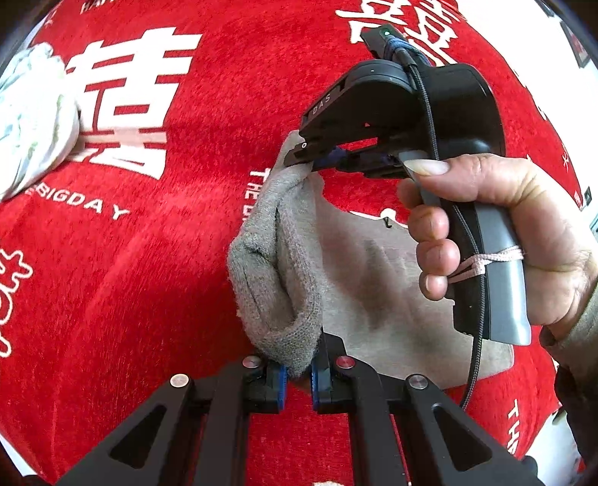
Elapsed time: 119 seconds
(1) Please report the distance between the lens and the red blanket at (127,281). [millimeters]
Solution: The red blanket at (127,281) sits about 184 mm away.
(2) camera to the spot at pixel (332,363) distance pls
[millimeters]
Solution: The spot at pixel (332,363) sits about 80 mm away.
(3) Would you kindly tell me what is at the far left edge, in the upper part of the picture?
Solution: It is a bundle of pale, mostly white fabric.
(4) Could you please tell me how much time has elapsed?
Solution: 119 seconds
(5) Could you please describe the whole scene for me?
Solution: A grey cloth is being held up over a red, fuzzy blanket printed with white characters and lettering. Black gripper jaws come in from the bottom edge, and a hand on the right holds a black and grey device that also touches the cloth. A bundle of pale fabric lies at the left edge.
